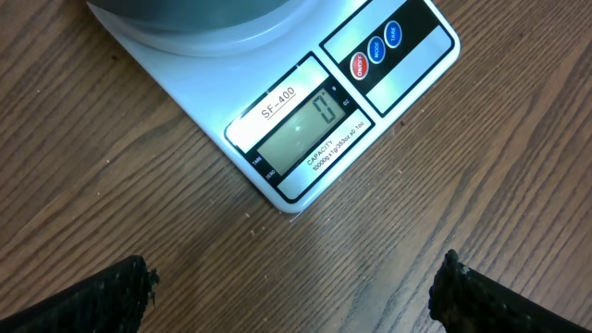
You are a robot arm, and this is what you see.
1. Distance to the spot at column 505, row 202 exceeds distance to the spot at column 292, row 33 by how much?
2.7 cm
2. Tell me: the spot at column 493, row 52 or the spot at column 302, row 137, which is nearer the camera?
the spot at column 302, row 137
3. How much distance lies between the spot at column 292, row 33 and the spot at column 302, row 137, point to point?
5.7 cm
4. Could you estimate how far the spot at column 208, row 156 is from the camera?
17.8 cm
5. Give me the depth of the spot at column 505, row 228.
19.0 cm
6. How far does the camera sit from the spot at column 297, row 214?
18.0 cm
